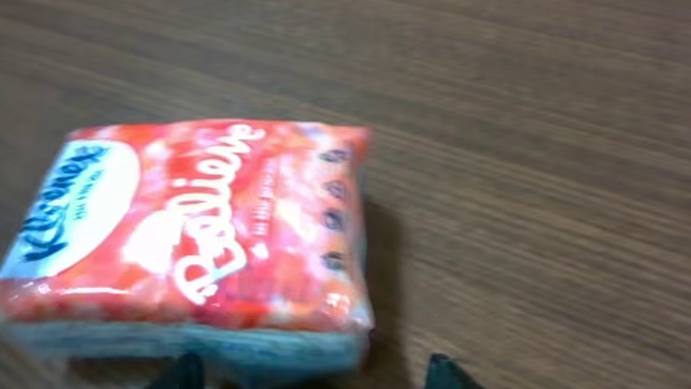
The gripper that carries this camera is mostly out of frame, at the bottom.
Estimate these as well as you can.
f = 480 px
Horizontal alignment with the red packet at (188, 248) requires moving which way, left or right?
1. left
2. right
1.
